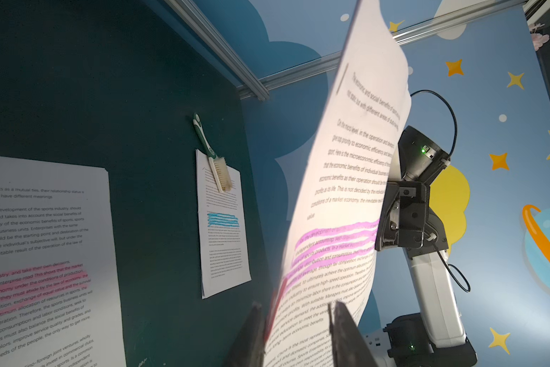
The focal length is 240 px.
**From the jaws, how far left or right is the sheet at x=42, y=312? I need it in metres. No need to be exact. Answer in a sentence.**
Laterally, the sheet at x=42, y=312 lies away from the gripper tips by 0.26 m left.

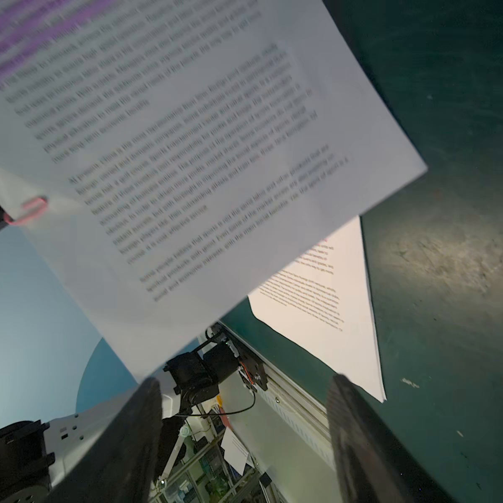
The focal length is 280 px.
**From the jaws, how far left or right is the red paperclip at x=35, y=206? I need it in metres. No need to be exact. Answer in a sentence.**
Laterally, the red paperclip at x=35, y=206 lies away from the gripper tips by 0.11 m left.

